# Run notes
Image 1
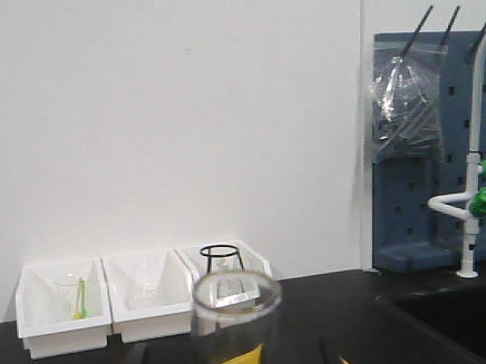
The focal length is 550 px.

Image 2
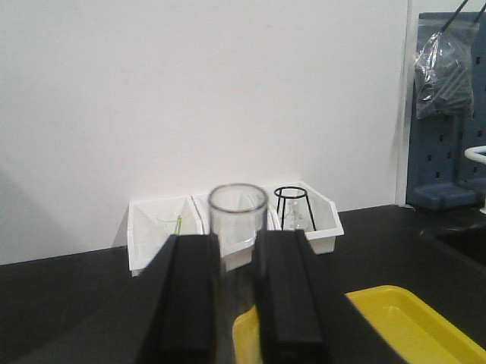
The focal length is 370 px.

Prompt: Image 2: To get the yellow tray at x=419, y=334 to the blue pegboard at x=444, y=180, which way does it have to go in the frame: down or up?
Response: up

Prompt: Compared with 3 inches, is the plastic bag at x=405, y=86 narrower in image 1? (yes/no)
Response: no

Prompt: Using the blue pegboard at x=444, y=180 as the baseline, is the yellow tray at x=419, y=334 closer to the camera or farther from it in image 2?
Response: closer

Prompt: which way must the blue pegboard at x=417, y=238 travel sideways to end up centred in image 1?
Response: left

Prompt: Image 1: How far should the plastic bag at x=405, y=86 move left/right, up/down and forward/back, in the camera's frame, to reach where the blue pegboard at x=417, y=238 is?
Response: 3.1 inches to the right, then 13.2 inches down, then 5.8 inches forward

